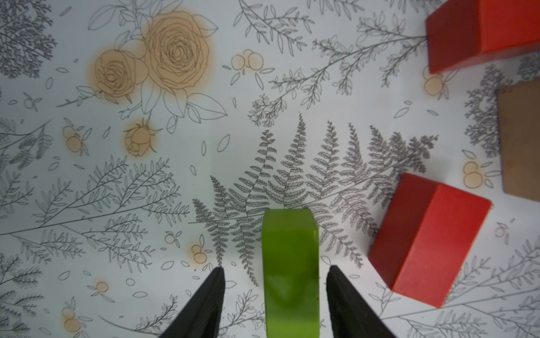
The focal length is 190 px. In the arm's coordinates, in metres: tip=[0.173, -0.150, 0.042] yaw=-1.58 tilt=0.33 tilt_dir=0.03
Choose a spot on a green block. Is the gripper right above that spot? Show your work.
Green block: at (289, 227)
Going straight down, the gripper lands at: (273, 275)
Offset right in the picture ≈ 0.008 m
Offset up in the picture ≈ 0.022 m
Picture right, in the arm's axes = (cos(yaw), sin(yaw)) = (cos(-1.58), sin(-1.58)) = (-0.009, -1.000)
Picture up, in the arm's axes = (-sin(yaw), cos(yaw)) = (1.000, -0.009)
Move = offset right · picture right + offset up · picture up = 0.008 · (-0.009, -1.000) + 0.022 · (1.000, -0.009) = (0.022, -0.008) m
Target = tip + move = (0.173, -0.150) + (0.022, -0.008) = (0.195, -0.158) m
Distance to move = √(0.022² + (-0.008)²) = 0.023 m
Lined up (within 0.02 m)? 0.023 ≥ 0.02, so no
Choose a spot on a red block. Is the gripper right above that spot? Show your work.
Red block: at (434, 218)
Going straight down, the gripper lands at: (273, 275)
Offset right in the picture ≈ 0.080 m
Offset up in the picture ≈ 0.026 m
Picture right, in the arm's axes = (cos(yaw), sin(yaw)) = (cos(-1.58), sin(-1.58)) = (-0.009, -1.000)
Picture up, in the arm's axes = (-sin(yaw), cos(yaw)) = (1.000, -0.009)
Move = offset right · picture right + offset up · picture up = 0.080 · (-0.009, -1.000) + 0.026 · (1.000, -0.009) = (0.025, -0.080) m
Target = tip + move = (0.173, -0.150) + (0.025, -0.080) = (0.198, -0.230) m
Distance to move = √(0.025² + (-0.080)²) = 0.084 m
Lined up (within 0.02 m)? 0.084 ≥ 0.02, so no
